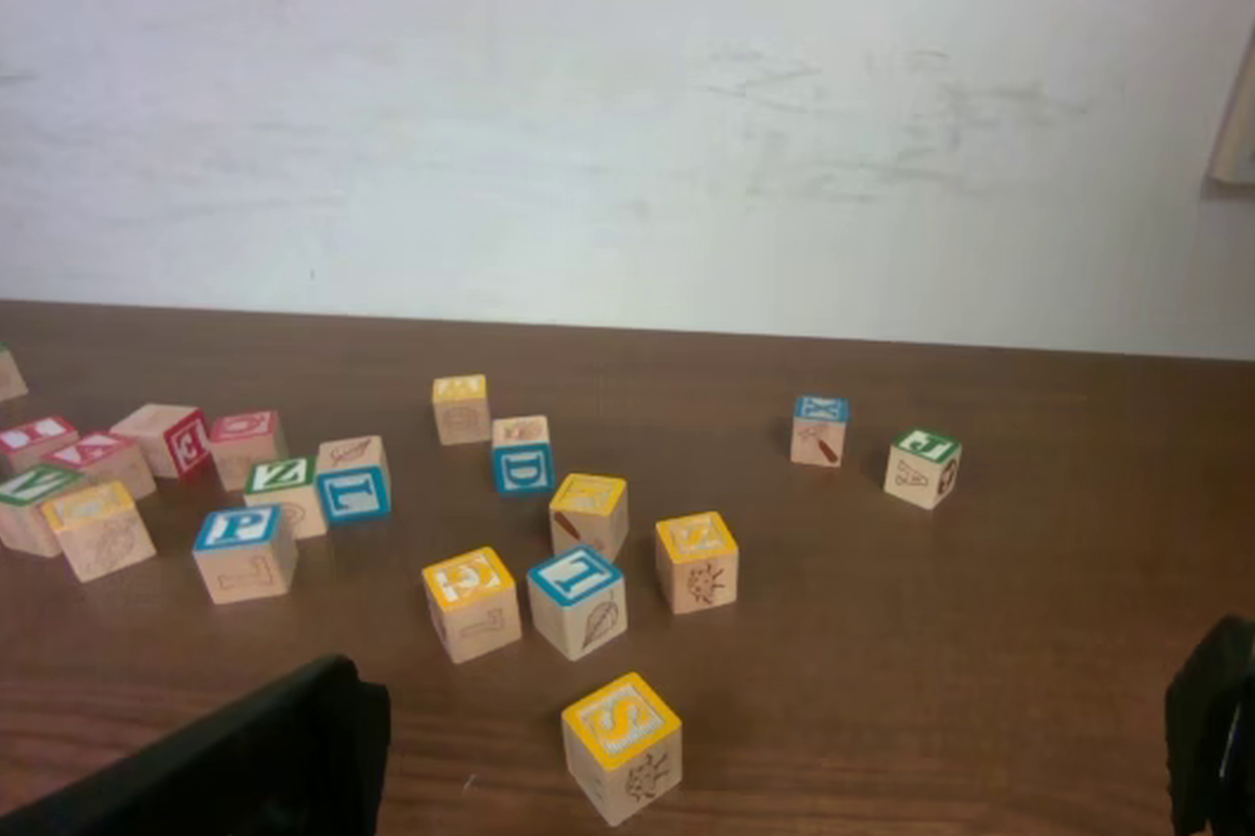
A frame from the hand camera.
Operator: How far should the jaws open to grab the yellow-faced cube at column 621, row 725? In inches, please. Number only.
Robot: 1.6
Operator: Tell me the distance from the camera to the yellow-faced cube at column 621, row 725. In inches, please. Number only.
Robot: 10.1
